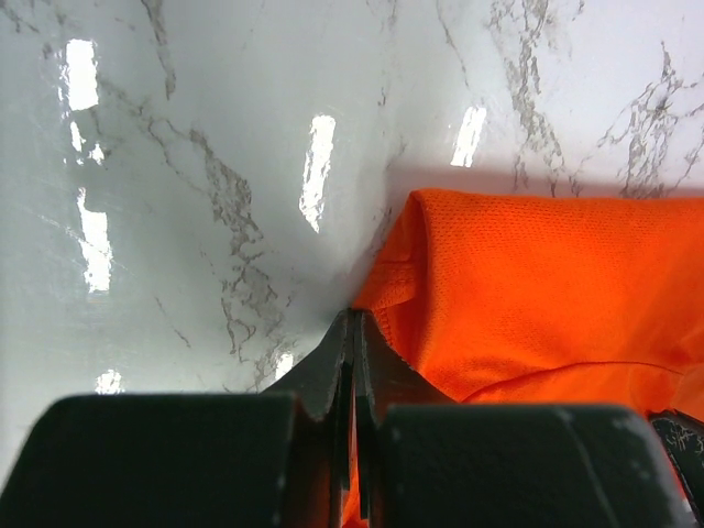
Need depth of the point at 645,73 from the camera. 14.5 cm
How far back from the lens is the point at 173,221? 11.2 cm
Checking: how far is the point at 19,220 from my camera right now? 9.8 cm
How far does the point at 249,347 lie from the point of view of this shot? 14.2 cm
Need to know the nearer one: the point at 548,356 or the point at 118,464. the point at 118,464
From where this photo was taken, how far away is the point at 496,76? 12.5 cm
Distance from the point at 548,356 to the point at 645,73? 11.9 cm
